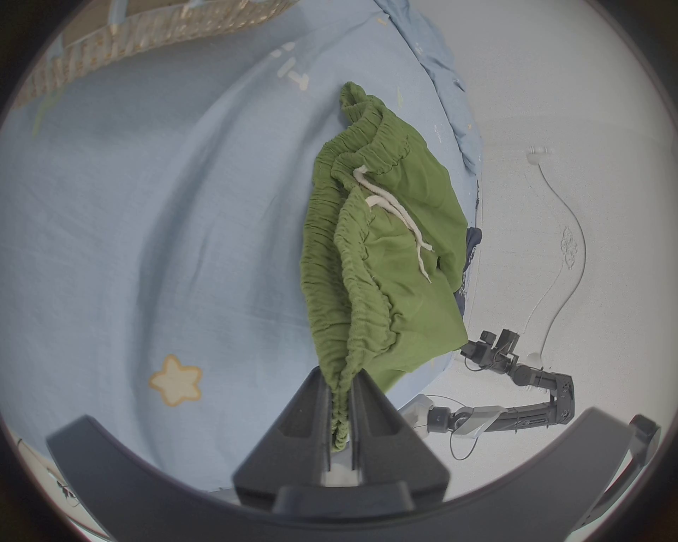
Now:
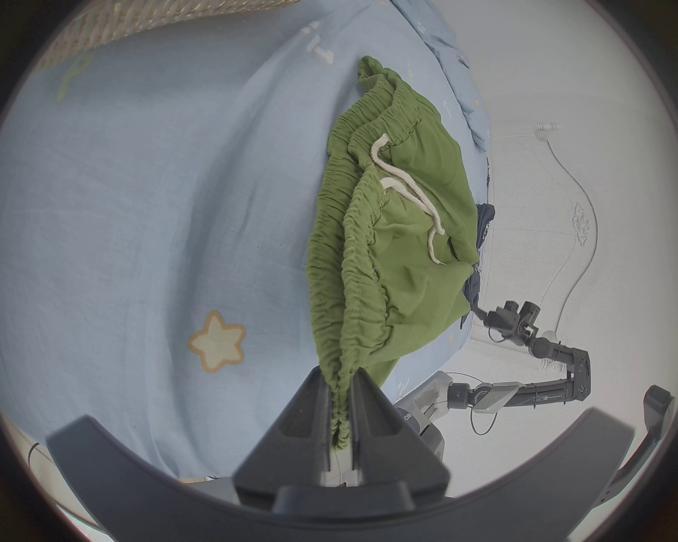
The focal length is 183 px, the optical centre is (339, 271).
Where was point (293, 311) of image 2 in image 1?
[250, 354]
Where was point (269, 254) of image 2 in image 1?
[222, 302]
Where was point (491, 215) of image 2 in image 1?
[478, 239]
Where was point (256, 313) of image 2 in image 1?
[211, 357]
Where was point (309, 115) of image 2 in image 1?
[272, 151]
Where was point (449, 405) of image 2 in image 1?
[429, 429]
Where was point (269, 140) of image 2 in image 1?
[225, 183]
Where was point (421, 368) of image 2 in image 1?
[397, 395]
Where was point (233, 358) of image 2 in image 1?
[191, 395]
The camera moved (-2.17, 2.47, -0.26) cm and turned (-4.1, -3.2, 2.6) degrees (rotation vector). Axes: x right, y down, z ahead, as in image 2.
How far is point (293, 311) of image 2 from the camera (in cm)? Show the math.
In image 1: (250, 354)
Lens distortion: too large to triangulate
Depth by eye ≈ 12.3 cm
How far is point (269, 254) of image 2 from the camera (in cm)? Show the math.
In image 1: (222, 302)
Lens distortion: too large to triangulate
Depth by eye ≈ 10.6 cm
